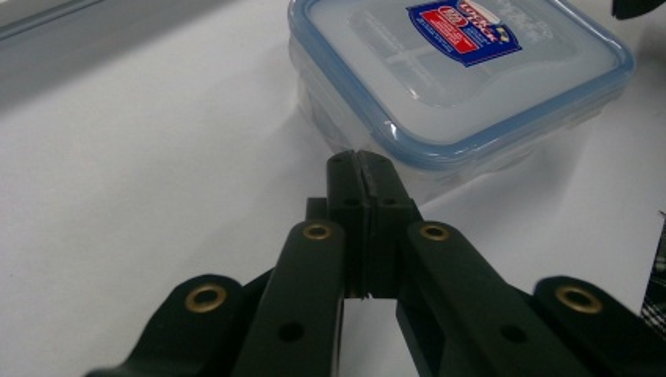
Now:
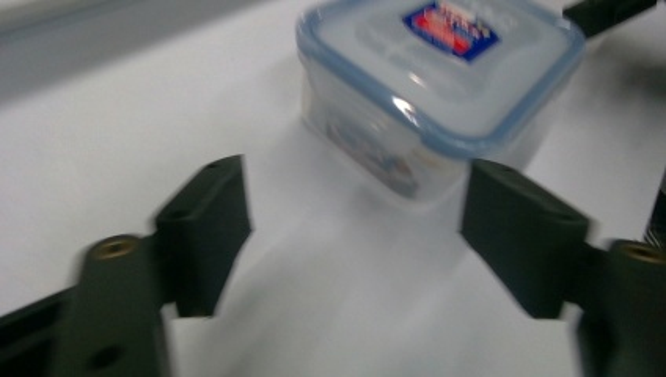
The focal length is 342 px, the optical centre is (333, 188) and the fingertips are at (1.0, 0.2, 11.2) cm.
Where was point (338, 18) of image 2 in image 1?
[338, 0]
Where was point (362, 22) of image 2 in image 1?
[362, 8]
